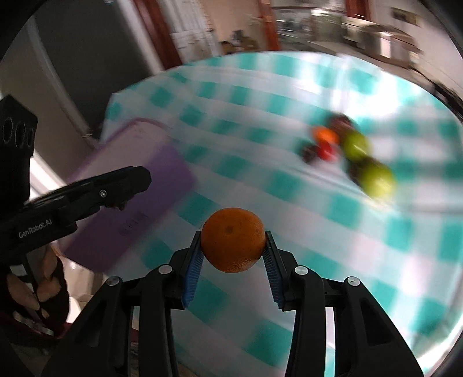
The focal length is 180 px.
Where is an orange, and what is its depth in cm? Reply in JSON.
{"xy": [233, 233], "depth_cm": 10.3}
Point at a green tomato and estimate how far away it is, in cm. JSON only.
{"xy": [356, 146], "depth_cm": 25.6}
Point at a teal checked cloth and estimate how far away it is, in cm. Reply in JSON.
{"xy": [240, 115], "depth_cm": 44.7}
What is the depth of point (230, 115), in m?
0.459
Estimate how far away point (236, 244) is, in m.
0.101
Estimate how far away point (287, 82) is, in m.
0.368
